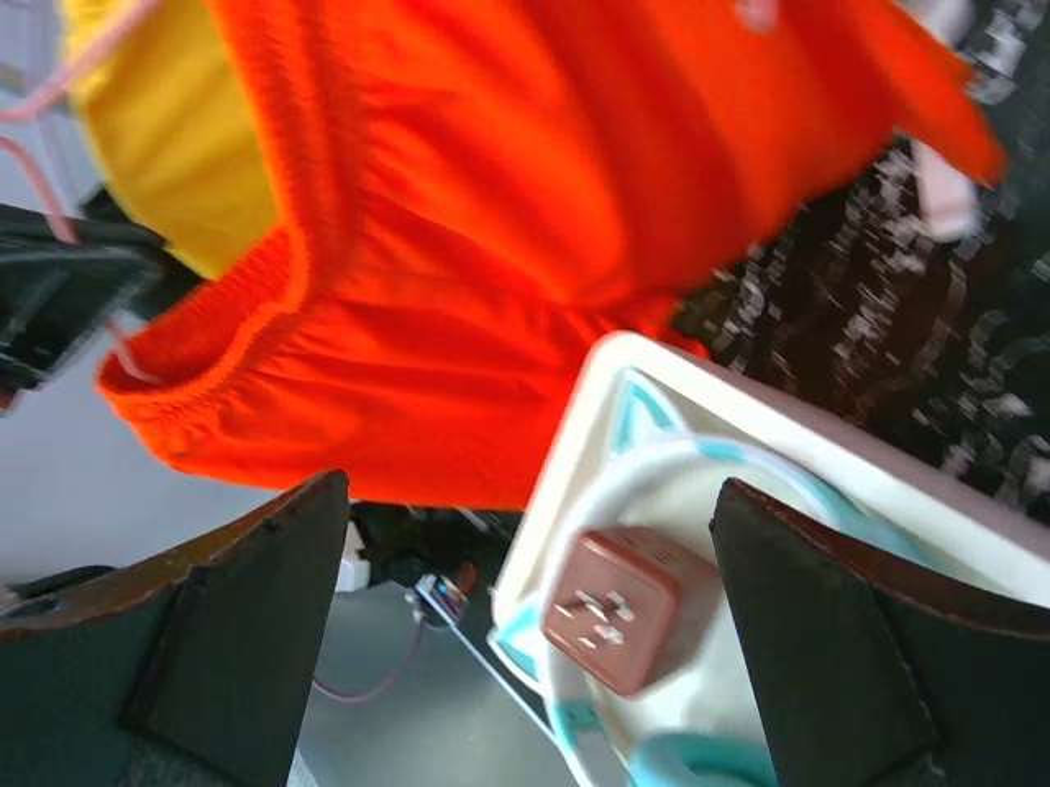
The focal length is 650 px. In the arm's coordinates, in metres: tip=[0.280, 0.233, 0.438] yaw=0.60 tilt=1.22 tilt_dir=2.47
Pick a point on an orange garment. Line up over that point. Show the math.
Orange garment: pixel (509, 176)
Going straight down, the gripper lands at: (905, 531)
Error right in the image ~ -0.083 m
Error up in the image ~ 0.160 m
Image right, in the arm's axes = (cos(yaw), sin(yaw)) = (cos(0.60), sin(0.60)) = (0.825, 0.565)
Image up, in the arm's axes = (-sin(yaw), cos(yaw)) = (-0.565, 0.825)
Move = error right * image right + error up * image up = -0.083 * (0.825, 0.565) + 0.160 * (-0.565, 0.825) = (-0.159, 0.085) m
New position = tip + move = (0.280, 0.233) + (-0.159, 0.085) = (0.121, 0.318) m
Distance to move = sqrt((-0.159)**2 + 0.085**2) = 0.180 m
Lined up to begin with (within 0.02 m)? 0.180 >= 0.02, so no
